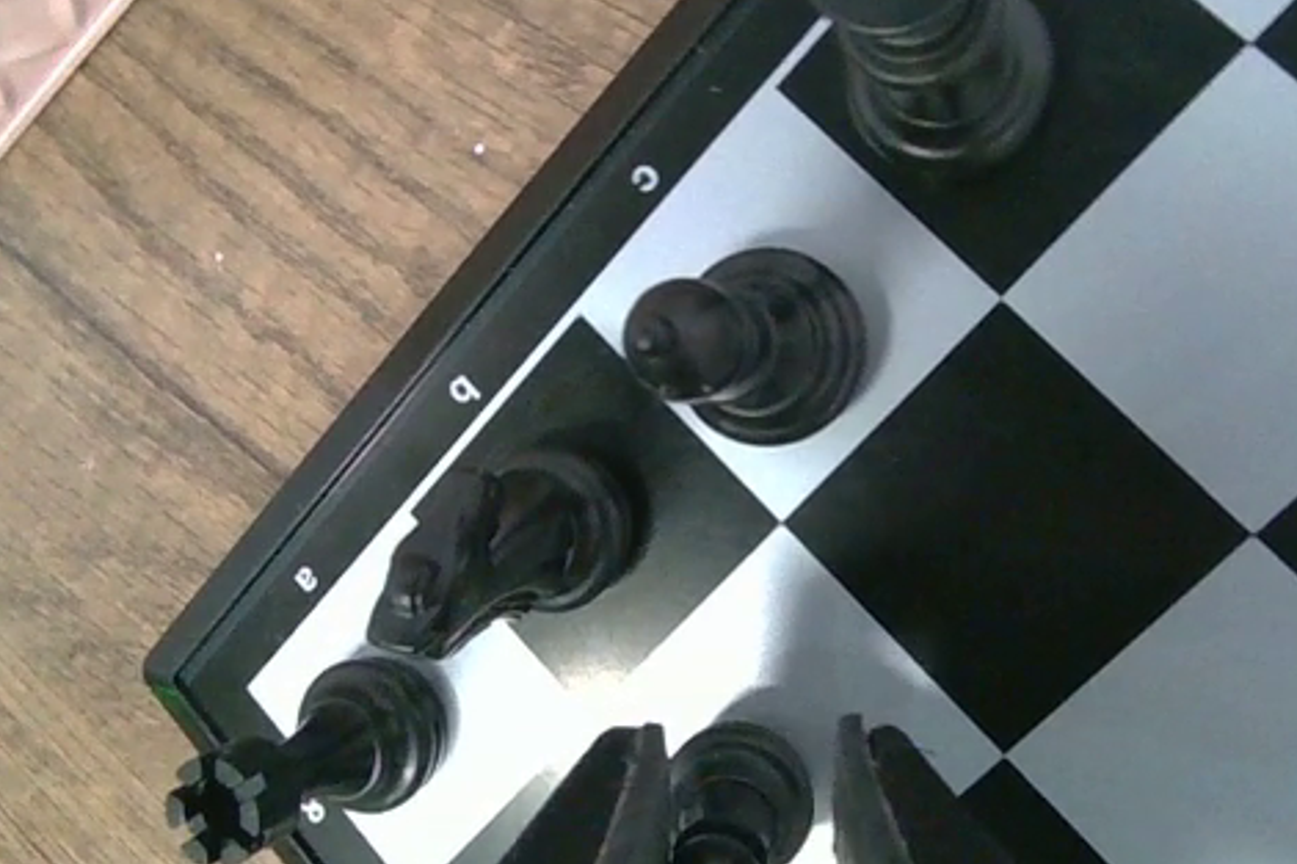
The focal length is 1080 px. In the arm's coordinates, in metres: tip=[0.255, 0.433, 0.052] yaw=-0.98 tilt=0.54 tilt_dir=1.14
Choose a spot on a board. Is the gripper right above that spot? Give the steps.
Board: pixel (1207, 517)
Going straight down, the gripper lands at: (749, 788)
Offset right in the picture ≈ 0.039 m
Offset up in the picture ≈ 0.023 m
Picture right, in the arm's axes = (cos(yaw), sin(yaw)) = (cos(-0.98), sin(-0.98)) = (0.557, -0.830)
Picture up, in the arm's axes = (-sin(yaw), cos(yaw)) = (0.830, 0.557)
Move = offset right * picture right + offset up * picture up = 0.039 * (0.557, -0.830) + 0.023 * (0.830, 0.557) = (0.041, -0.020) m
Target = tip + move = (0.255, 0.433) + (0.041, -0.020) = (0.296, 0.413) m
Length of the move = sqrt(0.041^2 + (-0.020)^2) = 0.046 m
Lined up (within 0.02 m)? 0.046 >= 0.02, so no
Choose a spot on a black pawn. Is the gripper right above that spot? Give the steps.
Black pawn: pixel (757, 343)
Going straight down, the gripper lands at: (749, 788)
Offset right in the picture ≈ 0.002 m
Offset up in the picture ≈ 0.039 m
Picture right, in the arm's axes = (cos(yaw), sin(yaw)) = (cos(-0.98), sin(-0.98)) = (0.557, -0.830)
Picture up, in the arm's axes = (-sin(yaw), cos(yaw)) = (0.830, 0.557)
Move = offset right * picture right + offset up * picture up = 0.002 * (0.557, -0.830) + 0.039 * (0.830, 0.557) = (0.033, 0.020) m
Target = tip + move = (0.255, 0.433) + (0.033, 0.020) = (0.288, 0.453) m
Length of the move = sqrt(0.033^2 + 0.020^2) = 0.039 m
Lined up (within 0.02 m)? 0.039 >= 0.02, so no
